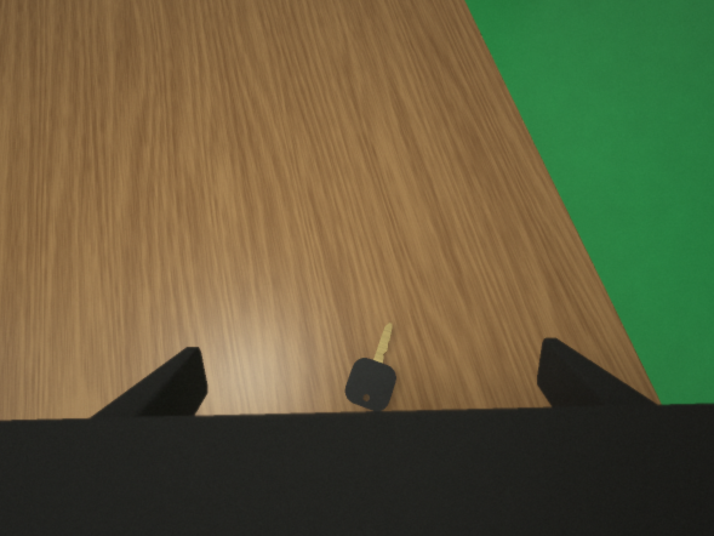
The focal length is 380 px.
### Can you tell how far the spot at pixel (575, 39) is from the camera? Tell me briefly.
Roughly 127.5 centimeters.

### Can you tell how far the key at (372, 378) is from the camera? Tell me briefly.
Roughly 22.8 centimeters.

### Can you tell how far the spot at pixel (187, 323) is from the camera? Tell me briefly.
Roughly 24.8 centimeters.

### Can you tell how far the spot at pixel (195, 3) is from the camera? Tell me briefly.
Roughly 34.2 centimeters.

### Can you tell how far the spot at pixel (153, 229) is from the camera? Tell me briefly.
Roughly 27.1 centimeters.

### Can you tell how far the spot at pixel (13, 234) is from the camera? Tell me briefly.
Roughly 27.5 centimeters.

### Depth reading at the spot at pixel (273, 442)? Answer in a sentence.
The camera is 6.0 centimeters from the spot at pixel (273, 442).

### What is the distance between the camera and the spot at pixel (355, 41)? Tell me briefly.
Roughly 31.9 centimeters from the viewpoint.

